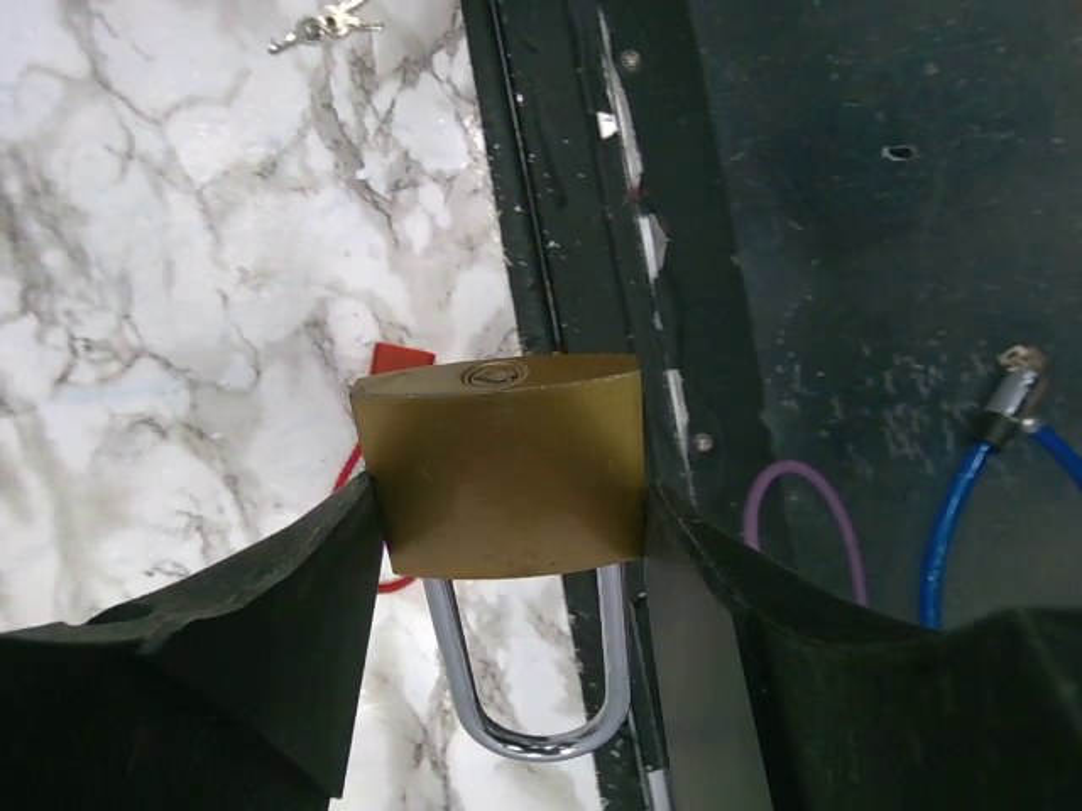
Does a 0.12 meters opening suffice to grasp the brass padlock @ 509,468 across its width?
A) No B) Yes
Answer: B)
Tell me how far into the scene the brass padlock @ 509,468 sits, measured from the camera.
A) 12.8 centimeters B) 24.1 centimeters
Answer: A)
